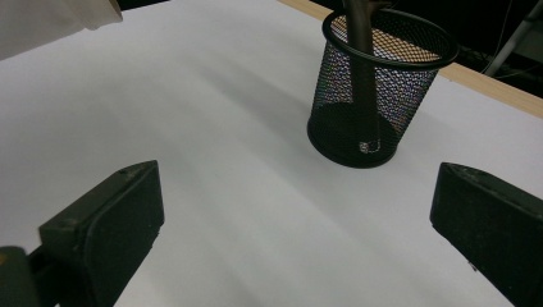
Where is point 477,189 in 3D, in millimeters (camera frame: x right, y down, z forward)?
(52, 9, 70)

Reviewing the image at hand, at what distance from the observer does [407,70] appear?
164 mm

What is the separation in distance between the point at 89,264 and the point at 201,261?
5.17 inches

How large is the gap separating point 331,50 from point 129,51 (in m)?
0.263

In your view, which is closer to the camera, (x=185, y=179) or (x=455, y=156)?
(x=185, y=179)

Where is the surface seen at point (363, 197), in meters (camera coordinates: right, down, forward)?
(0.071, 0.034, 0.215)

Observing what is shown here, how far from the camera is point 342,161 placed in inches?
9.21

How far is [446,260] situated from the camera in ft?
0.605

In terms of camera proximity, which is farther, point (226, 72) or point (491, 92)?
point (491, 92)

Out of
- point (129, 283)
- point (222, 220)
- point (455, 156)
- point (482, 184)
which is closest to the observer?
point (482, 184)

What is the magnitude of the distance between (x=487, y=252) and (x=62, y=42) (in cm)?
44.5

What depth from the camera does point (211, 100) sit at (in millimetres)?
284

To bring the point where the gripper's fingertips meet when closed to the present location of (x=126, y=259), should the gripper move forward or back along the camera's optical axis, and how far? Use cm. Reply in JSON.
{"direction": "back", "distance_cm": 4.7}

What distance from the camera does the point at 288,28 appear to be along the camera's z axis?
15.96 inches

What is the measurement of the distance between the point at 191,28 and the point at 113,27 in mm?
104

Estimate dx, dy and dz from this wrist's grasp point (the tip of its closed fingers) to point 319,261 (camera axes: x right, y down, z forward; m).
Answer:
(0.023, 0.064, 0.067)

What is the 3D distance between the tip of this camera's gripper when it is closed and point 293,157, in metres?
0.126

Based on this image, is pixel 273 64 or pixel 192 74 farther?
pixel 273 64

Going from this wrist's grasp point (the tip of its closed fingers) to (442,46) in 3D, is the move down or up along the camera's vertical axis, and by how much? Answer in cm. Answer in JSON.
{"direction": "up", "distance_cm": 8.1}

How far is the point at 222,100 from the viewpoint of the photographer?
0.285m

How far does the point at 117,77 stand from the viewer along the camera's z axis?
300mm

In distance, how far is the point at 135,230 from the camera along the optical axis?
2.73 inches

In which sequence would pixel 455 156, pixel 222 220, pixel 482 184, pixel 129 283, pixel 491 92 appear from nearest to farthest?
1. pixel 482 184
2. pixel 129 283
3. pixel 222 220
4. pixel 455 156
5. pixel 491 92

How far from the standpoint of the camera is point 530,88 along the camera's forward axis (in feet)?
4.786

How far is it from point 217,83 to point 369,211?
0.202 metres

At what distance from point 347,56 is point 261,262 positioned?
0.464 feet

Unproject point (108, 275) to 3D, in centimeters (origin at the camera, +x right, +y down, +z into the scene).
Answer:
(-3.5, 2.6, 5.9)
